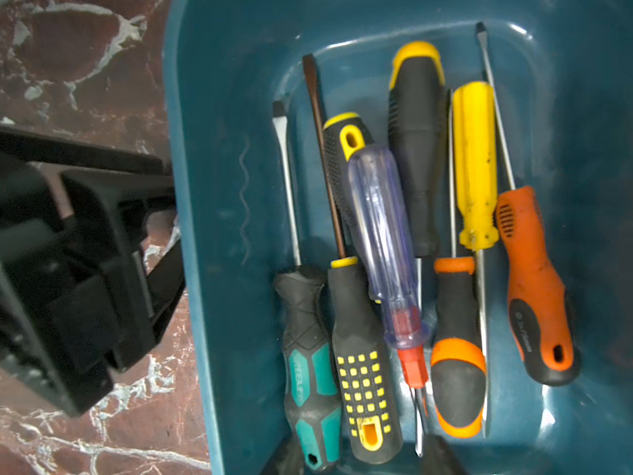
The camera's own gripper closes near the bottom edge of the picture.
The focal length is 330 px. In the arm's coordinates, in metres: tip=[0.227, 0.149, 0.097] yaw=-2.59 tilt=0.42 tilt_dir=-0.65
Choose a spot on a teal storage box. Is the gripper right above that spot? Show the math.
Teal storage box: pixel (581, 466)
Where the gripper would land: (382, 368)
Error right in the picture ≈ 0.090 m
Error up in the picture ≈ -0.037 m
Picture right, in the arm's axes = (cos(yaw), sin(yaw)) = (cos(-2.59), sin(-2.59)) = (-0.852, -0.524)
Picture up, in the arm's axes = (-sin(yaw), cos(yaw)) = (0.524, -0.852)
Move = error right * picture right + error up * picture up = 0.090 * (-0.852, -0.524) + (-0.037) * (0.524, -0.852) = (-0.096, -0.016) m
Target = tip + move = (0.227, 0.149) + (-0.096, -0.016) = (0.131, 0.133) m
Length of the move = sqrt((-0.096)^2 + (-0.016)^2) = 0.097 m
Lined up (within 0.02 m)? 0.097 >= 0.02, so no
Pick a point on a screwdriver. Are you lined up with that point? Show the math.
Screwdriver: pixel (313, 402)
Where the gripper would land: (382, 368)
Error right in the picture ≈ -0.032 m
Error up in the picture ≈ -0.016 m
Picture right, in the arm's axes = (cos(yaw), sin(yaw)) = (cos(-2.59), sin(-2.59)) = (-0.852, -0.524)
Picture up, in the arm's axes = (-sin(yaw), cos(yaw)) = (0.524, -0.852)
Move = error right * picture right + error up * picture up = -0.032 * (-0.852, -0.524) + (-0.016) * (0.524, -0.852) = (0.019, 0.030) m
Target = tip + move = (0.227, 0.149) + (0.019, 0.030) = (0.246, 0.179) m
Length of the move = sqrt(0.019^2 + 0.030^2) = 0.036 m
Lined up (within 0.02 m)? 0.036 >= 0.02, so no
